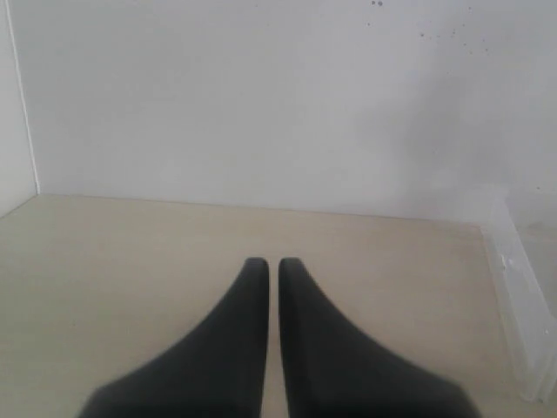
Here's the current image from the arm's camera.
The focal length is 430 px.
**Question:** Give the depth of the table seen at (131, 261) relative to the camera.
**Answer:** 514 millimetres

**Question:** distance camera the spot at pixel (238, 95)
**Answer:** 594 millimetres

**Question:** Distance of the spot at pixel (408, 208) from the lens?
**Answer:** 641 millimetres

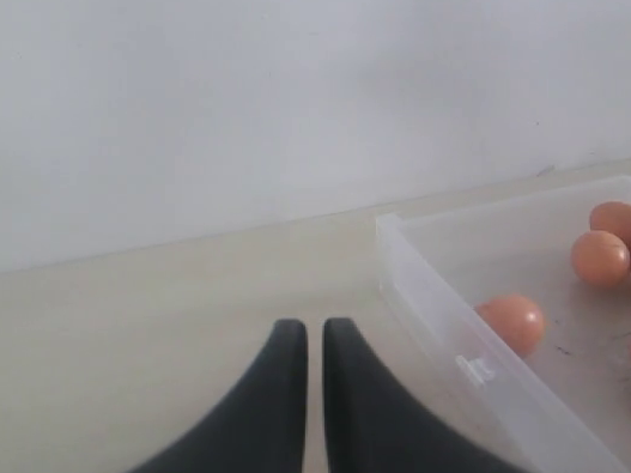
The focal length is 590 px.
**Question:** Give the depth of the box wall seen at (438, 311) relative to the camera.
**Answer:** 429 millimetres

**Question:** distance camera the spot at pixel (101, 346)
**Answer:** 506 millimetres

**Question:** Distance of the spot at pixel (398, 17) from the lens?
**Answer:** 592 millimetres

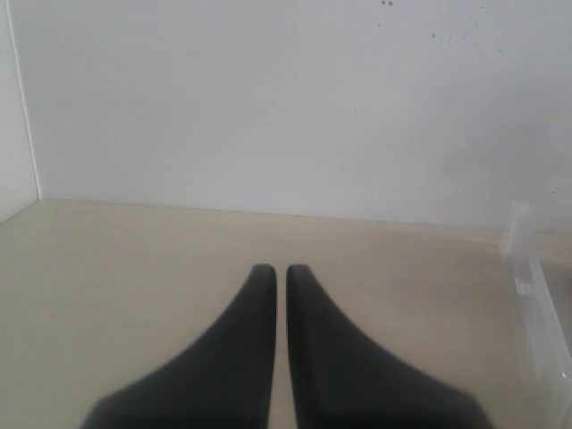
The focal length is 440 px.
**Question:** Give the depth of the spot at pixel (47, 130) relative to the camera.
**Answer:** 658 millimetres

**Question:** distance camera the spot at pixel (470, 36)
**Answer:** 538 millimetres

**Question:** Distance of the spot at pixel (447, 321) from the lens?
**Answer:** 461 millimetres

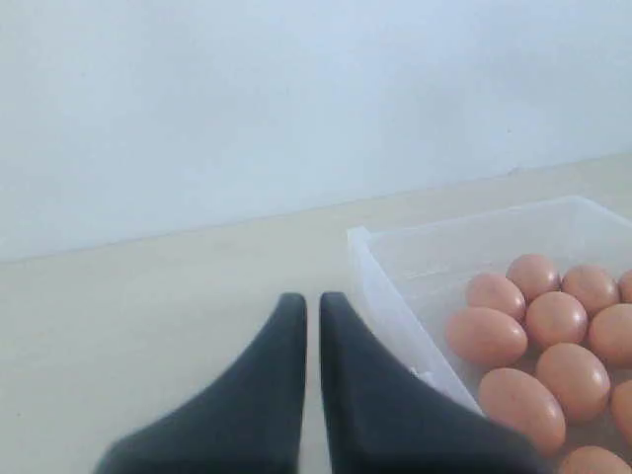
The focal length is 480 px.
**Question:** Give the depth of the pale table seen at (149, 326) relative to the camera.
**Answer:** 449 millimetres

**Question:** distance camera the spot at pixel (312, 174)
**Answer:** 616 millimetres

**Question:** Distance of the brown eggs seen at (487, 337) from the lens?
**Answer:** 334 millimetres

